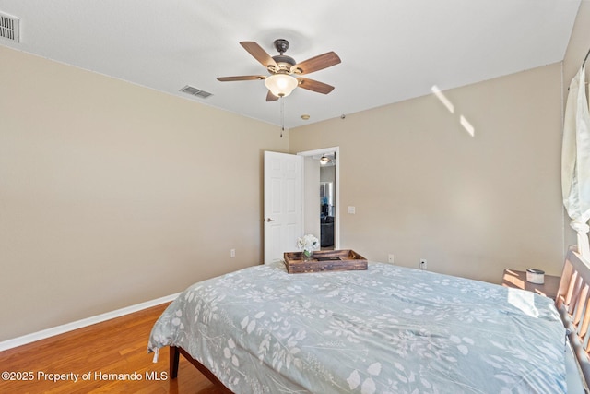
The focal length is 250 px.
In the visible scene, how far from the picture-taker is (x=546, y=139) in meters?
2.49

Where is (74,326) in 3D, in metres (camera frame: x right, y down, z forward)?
(-2.20, 1.28, 2.53)

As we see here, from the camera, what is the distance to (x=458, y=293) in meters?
1.61

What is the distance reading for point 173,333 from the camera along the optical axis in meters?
1.71

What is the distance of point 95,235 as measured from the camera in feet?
8.80

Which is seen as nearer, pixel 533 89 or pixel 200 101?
pixel 533 89

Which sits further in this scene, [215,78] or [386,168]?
[386,168]

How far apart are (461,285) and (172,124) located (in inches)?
137

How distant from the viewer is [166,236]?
3209mm

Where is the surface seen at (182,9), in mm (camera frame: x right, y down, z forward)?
(-781, -1305, 1775)

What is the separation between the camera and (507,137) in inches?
106

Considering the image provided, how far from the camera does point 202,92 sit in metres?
3.19

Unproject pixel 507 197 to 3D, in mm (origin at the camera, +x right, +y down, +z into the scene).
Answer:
(2248, 0, 2693)

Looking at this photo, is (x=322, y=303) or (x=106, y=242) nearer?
(x=322, y=303)

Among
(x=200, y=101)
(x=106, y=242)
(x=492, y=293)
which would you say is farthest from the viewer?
(x=200, y=101)

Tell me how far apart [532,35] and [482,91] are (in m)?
0.83

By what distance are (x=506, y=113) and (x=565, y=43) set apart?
0.68 meters

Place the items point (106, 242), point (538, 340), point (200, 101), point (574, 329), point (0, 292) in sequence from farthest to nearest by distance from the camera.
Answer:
point (200, 101), point (106, 242), point (0, 292), point (574, 329), point (538, 340)

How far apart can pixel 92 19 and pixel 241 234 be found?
297 cm

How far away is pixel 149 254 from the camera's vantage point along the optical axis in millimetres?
3068

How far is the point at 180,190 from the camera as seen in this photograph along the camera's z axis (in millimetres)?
3344

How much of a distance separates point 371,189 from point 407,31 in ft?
7.05

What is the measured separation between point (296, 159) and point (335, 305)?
341 centimetres
